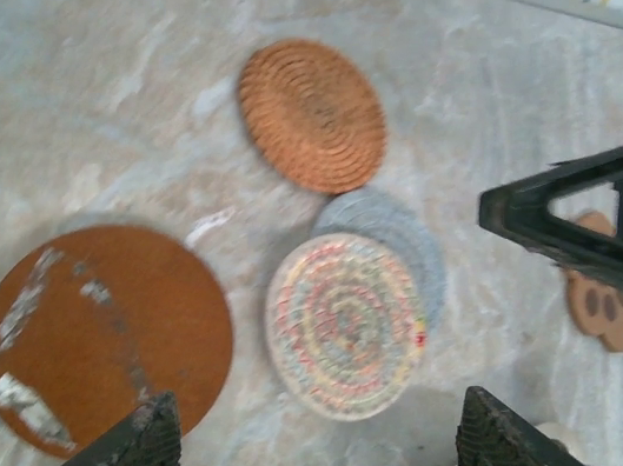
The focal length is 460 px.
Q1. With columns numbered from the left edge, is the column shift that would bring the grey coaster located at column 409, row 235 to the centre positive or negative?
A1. negative

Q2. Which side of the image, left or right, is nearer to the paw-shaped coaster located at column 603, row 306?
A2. right

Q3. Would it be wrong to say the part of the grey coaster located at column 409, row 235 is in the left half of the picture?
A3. yes

